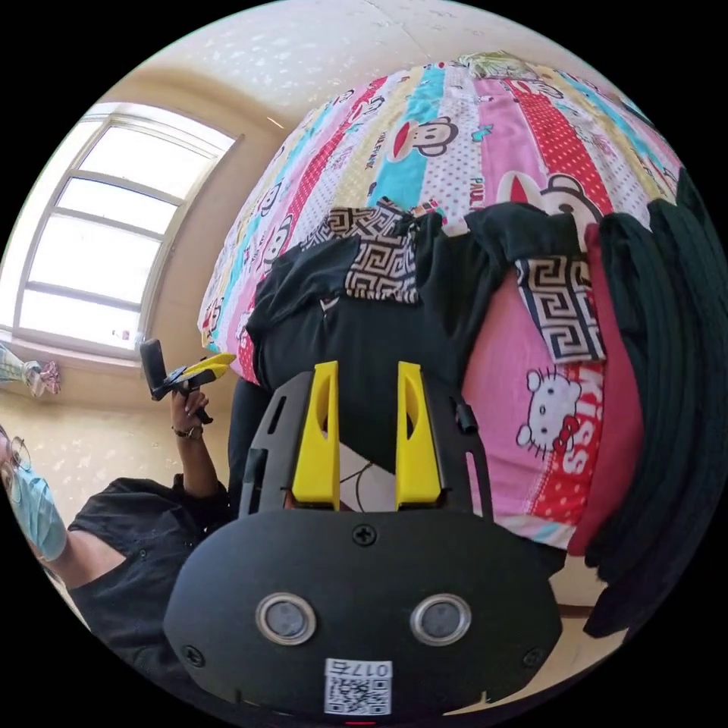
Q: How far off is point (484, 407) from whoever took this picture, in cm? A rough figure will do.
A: 19 cm.
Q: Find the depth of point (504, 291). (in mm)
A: 191 mm.
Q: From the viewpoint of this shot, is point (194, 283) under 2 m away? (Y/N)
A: Y
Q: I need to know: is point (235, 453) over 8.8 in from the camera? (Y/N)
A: Y
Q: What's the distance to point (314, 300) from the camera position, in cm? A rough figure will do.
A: Estimated at 35 cm.
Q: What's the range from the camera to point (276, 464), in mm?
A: I'd say 67 mm.
